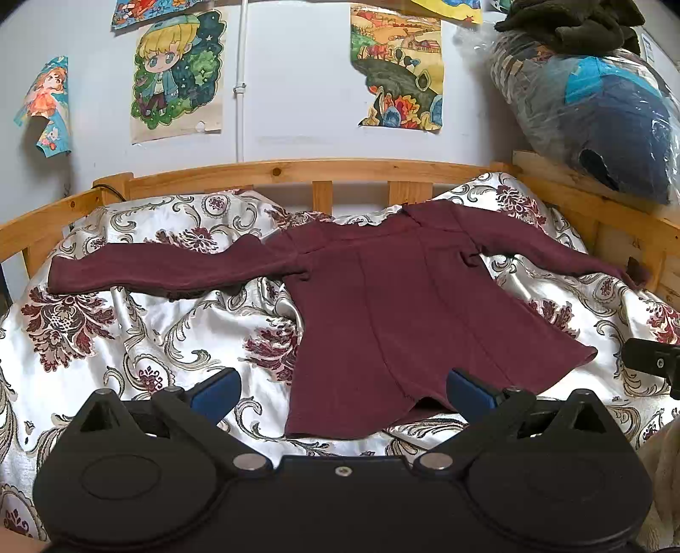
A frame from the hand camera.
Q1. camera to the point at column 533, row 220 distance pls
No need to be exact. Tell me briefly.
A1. About 23 in from the camera.

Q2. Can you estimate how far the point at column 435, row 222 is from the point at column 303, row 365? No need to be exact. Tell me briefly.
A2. About 17 in apart.

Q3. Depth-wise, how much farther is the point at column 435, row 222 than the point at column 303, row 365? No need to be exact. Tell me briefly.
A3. Around 12 in, I think.

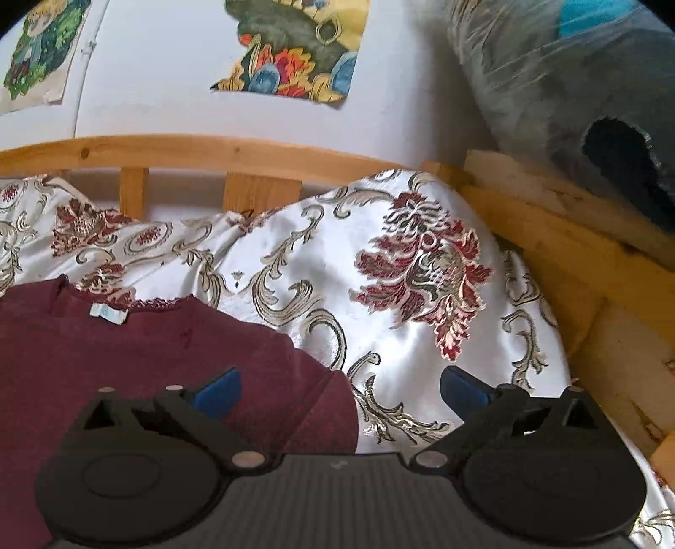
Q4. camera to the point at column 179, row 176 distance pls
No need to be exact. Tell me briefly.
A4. About 17 in from the camera.

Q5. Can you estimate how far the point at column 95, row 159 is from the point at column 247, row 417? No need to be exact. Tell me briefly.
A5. About 19 in apart.

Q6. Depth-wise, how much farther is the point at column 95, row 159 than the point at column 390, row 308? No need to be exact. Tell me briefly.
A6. Around 4 in, I think.

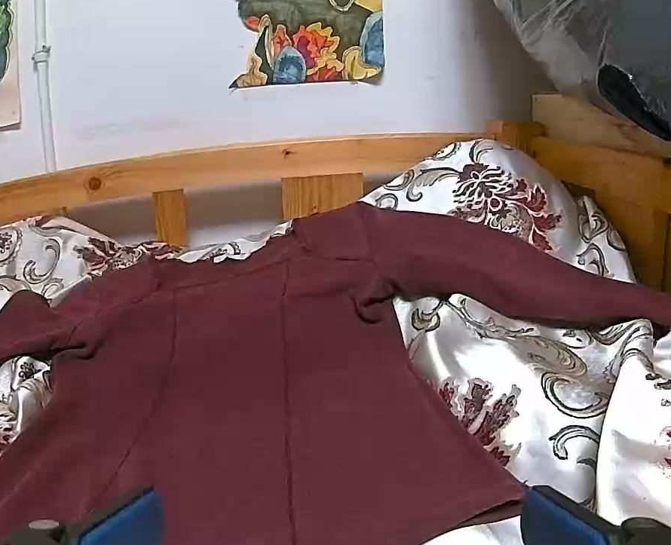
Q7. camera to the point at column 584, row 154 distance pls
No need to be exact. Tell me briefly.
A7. About 25 in from the camera.

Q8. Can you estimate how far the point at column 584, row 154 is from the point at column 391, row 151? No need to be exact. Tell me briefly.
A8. About 11 in apart.

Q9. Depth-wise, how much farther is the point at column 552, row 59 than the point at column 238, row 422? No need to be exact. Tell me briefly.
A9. Around 6 in, I think.

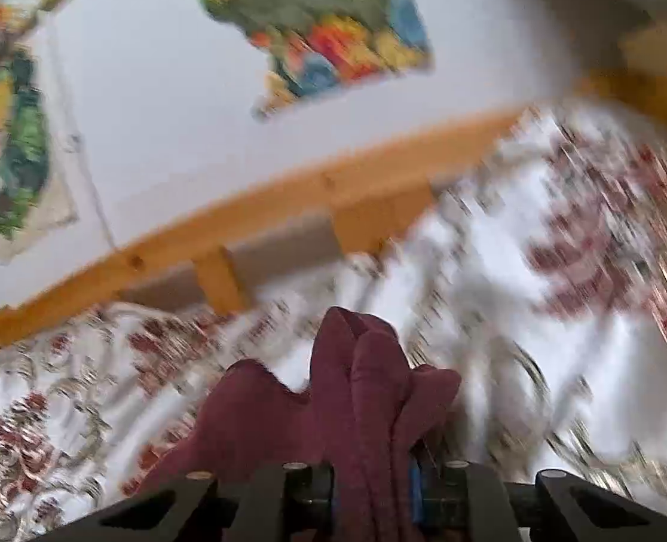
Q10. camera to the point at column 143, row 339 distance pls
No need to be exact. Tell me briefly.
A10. About 21 in from the camera.

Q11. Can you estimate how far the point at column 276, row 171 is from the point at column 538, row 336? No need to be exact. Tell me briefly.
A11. About 17 in apart.

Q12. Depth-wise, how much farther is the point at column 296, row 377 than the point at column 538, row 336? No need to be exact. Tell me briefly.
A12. Around 4 in, I think.

